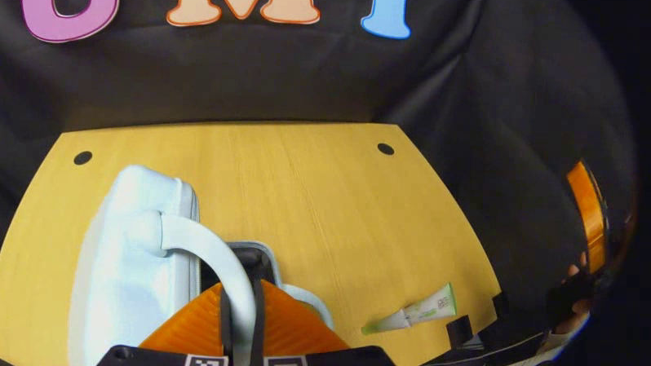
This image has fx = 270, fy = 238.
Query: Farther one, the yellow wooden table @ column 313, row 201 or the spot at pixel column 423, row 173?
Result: the spot at pixel column 423, row 173
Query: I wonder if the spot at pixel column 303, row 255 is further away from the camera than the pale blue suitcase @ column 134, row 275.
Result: yes
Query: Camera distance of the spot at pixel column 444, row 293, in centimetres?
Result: 30.9 cm
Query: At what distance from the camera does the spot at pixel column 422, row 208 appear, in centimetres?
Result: 61.1 cm
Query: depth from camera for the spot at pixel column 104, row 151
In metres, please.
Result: 0.464 m
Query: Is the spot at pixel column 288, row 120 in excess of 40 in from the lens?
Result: no
